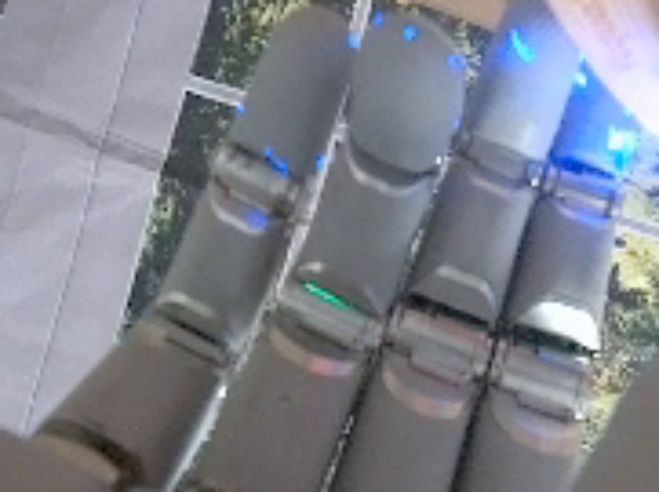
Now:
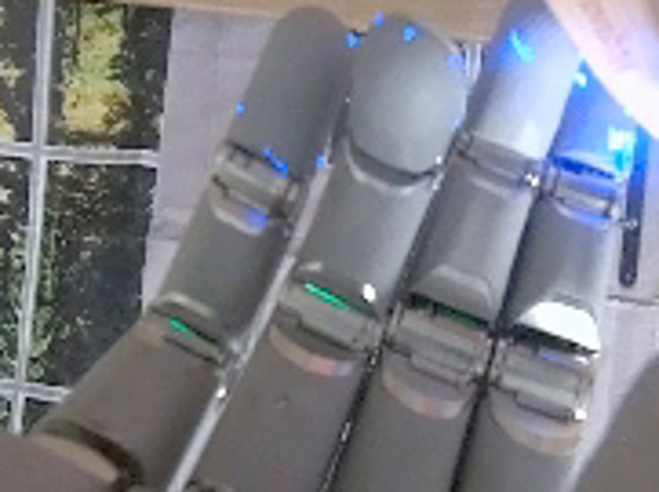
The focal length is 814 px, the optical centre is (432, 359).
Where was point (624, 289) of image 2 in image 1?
hidden
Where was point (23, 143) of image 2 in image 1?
out of view
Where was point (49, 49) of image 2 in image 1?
out of view
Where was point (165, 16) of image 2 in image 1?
out of view
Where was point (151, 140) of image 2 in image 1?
out of view
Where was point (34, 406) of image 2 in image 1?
out of view
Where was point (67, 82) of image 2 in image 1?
out of view
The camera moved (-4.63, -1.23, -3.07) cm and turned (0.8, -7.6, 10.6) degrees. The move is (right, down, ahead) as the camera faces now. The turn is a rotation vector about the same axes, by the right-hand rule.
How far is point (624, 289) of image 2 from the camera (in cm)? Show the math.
Match in image 1: hidden, so can't triangulate
Depth ≈ 63.3 cm
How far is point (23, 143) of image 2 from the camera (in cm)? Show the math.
Match in image 1: out of view, so can't triangulate
Depth ≈ 72.3 cm
